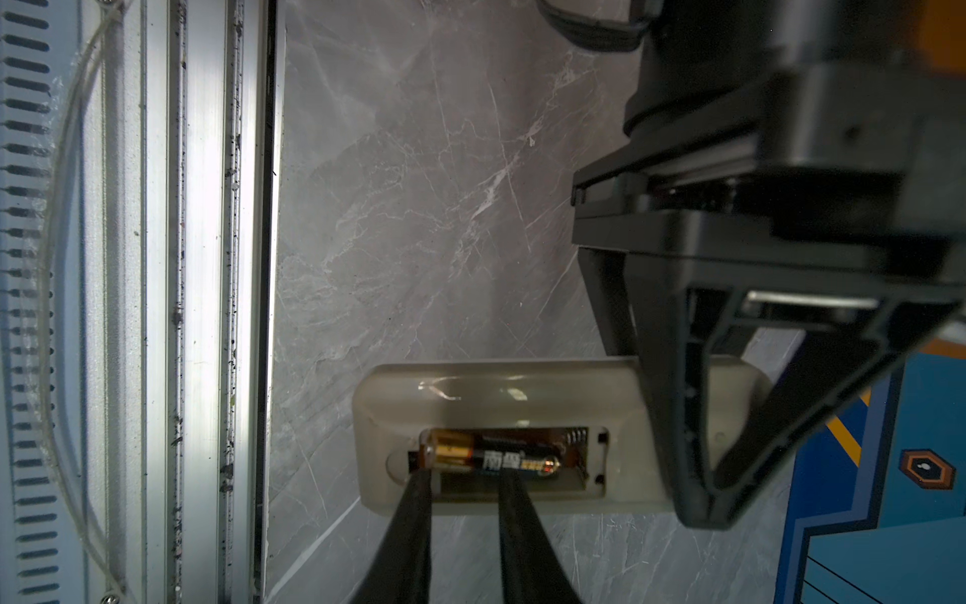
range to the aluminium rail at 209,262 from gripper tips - 23.1cm.
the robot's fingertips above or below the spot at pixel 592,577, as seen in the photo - Above.
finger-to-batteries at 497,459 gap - 1.1cm.
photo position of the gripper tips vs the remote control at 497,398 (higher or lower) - Lower.
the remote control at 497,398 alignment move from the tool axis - Right 0.9cm, up 1.6cm.
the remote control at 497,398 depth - 10.0cm.
